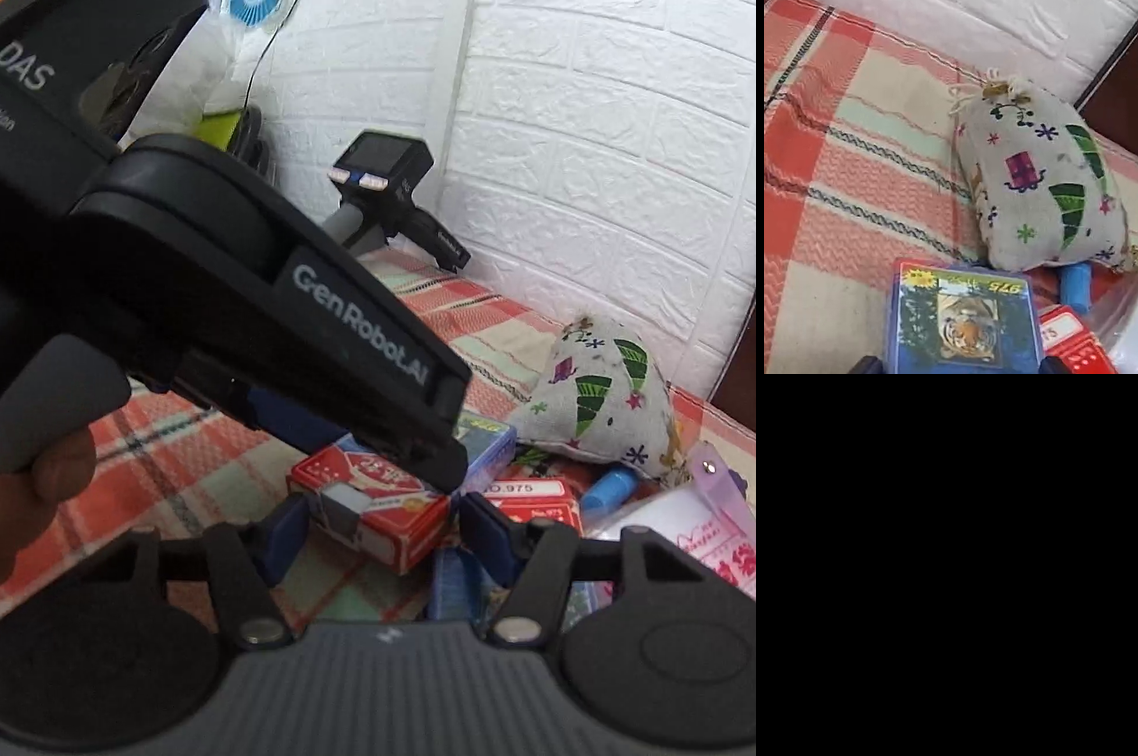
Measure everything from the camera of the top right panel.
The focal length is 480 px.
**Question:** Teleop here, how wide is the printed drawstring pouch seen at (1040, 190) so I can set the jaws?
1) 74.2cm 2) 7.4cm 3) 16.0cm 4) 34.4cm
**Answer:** 2

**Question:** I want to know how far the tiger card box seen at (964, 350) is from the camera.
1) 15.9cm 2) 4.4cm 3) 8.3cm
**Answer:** 1

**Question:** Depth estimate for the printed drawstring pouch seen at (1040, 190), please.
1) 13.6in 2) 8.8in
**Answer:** 2

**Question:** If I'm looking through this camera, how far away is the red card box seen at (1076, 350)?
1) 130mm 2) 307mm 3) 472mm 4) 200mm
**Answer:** 4

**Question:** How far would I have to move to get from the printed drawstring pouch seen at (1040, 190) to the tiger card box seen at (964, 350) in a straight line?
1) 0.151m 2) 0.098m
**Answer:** 2

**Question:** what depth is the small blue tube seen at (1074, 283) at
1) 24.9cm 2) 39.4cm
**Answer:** 1

